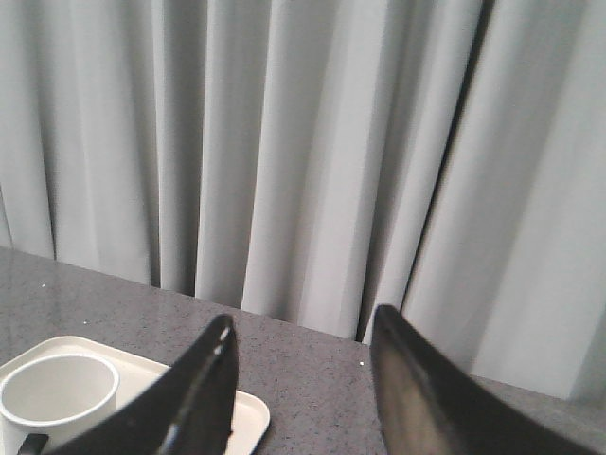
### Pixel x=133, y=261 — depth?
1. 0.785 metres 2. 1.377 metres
1.

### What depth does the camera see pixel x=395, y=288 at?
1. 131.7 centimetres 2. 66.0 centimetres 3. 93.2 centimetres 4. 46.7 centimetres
2.

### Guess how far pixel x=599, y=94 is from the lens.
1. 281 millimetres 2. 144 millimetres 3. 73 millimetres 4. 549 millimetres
4.

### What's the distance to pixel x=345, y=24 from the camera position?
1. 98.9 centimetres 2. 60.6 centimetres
2.

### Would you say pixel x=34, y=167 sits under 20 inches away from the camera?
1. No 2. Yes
1.

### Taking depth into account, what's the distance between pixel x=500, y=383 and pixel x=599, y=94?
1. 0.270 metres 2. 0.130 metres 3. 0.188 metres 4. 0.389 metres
4.

